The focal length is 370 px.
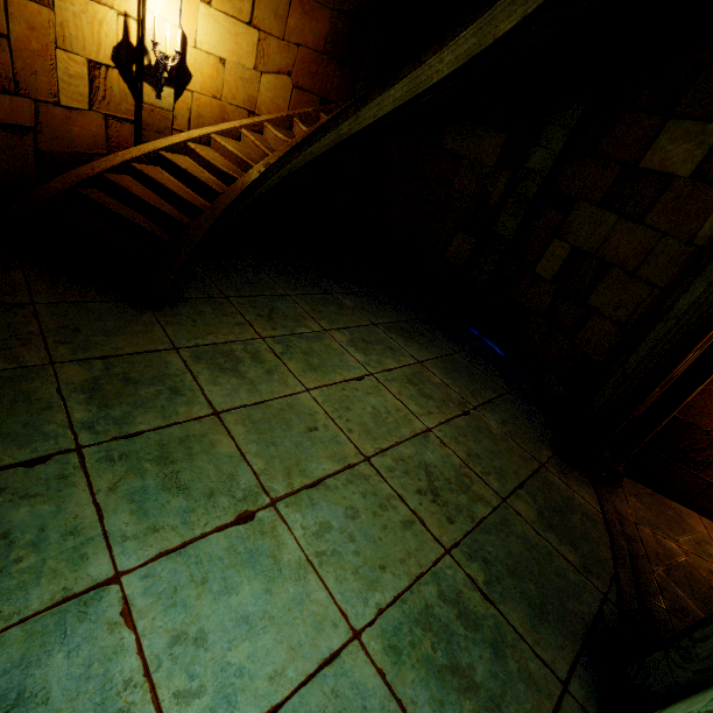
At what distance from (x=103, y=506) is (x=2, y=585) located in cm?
61

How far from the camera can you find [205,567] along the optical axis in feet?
8.36

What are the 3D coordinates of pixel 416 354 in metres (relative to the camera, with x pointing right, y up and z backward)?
(0.99, 0.03, -6.18)

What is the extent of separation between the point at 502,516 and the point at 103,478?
365cm

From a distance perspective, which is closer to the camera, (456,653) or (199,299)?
(456,653)

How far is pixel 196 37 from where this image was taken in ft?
19.1

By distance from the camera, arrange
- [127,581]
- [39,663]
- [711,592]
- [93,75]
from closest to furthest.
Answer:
[39,663], [127,581], [711,592], [93,75]

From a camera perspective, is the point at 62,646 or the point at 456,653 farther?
the point at 456,653

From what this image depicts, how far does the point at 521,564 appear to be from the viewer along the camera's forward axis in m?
3.45

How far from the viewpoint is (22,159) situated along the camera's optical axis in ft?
16.3

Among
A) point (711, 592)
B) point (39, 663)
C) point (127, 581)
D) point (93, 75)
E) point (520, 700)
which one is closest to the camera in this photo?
point (39, 663)

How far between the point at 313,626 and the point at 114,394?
263 cm

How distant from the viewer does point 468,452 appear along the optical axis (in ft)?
14.9

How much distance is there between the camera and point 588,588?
11.4ft

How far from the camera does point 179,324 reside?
469cm

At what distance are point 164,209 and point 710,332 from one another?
690 cm

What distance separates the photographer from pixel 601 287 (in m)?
5.64

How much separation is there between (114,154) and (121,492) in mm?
5569

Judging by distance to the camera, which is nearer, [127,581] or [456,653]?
[127,581]

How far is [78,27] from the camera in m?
4.83

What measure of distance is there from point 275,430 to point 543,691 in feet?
9.49

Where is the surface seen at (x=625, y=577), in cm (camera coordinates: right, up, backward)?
(264, -217, -370)

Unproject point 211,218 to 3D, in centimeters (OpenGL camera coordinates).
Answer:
(-195, 186, -499)
